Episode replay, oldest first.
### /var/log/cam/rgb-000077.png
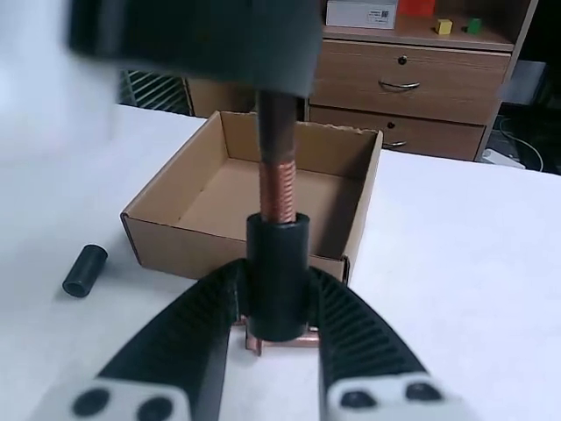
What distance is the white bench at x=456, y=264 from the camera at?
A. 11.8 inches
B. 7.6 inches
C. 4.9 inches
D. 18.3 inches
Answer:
A
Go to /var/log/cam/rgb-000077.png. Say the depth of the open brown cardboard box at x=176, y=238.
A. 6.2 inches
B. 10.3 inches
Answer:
B
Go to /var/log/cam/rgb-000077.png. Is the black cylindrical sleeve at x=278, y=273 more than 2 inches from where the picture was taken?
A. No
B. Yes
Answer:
B
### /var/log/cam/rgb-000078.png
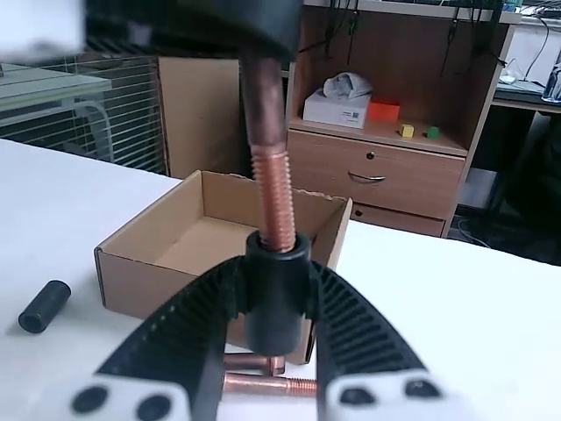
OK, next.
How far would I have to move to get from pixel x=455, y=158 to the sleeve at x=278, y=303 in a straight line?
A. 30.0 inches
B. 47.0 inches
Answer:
B
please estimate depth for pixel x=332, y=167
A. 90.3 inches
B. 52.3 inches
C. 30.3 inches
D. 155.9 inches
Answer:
B
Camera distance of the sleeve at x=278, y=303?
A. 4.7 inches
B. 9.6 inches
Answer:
A
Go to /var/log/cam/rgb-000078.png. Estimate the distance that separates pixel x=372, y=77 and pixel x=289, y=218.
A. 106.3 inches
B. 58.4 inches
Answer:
B
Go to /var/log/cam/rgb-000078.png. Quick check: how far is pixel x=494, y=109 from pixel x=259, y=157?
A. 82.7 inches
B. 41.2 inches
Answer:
A
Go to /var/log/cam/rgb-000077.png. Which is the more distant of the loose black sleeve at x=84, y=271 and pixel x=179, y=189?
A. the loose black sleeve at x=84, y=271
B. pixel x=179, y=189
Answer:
B
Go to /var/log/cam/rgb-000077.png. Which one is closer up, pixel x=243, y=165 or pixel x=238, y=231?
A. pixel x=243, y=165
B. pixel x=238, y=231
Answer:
B
